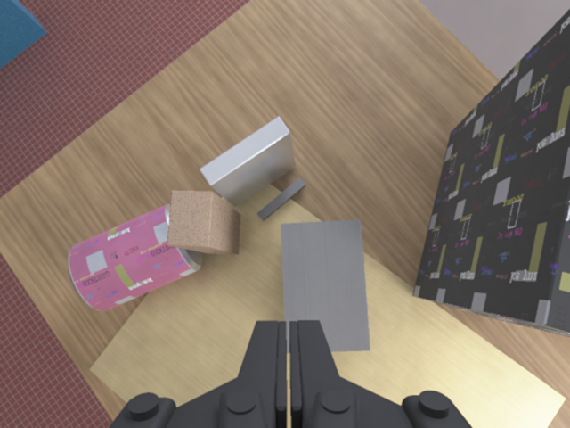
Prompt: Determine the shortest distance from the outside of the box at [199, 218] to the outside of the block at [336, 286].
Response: 5.3 centimeters

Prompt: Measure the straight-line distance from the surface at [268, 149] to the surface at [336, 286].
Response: 13.1 centimeters

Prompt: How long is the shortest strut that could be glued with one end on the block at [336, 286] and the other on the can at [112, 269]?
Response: 8.8 centimeters

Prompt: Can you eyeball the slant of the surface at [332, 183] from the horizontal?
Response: 0 deg

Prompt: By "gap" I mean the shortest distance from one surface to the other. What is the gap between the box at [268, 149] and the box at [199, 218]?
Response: 0.8 centimeters

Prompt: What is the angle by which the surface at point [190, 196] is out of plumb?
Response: 89 deg

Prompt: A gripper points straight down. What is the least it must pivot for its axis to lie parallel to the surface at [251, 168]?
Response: 0 deg

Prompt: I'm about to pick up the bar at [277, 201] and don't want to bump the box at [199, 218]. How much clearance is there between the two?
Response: 1.9 centimeters

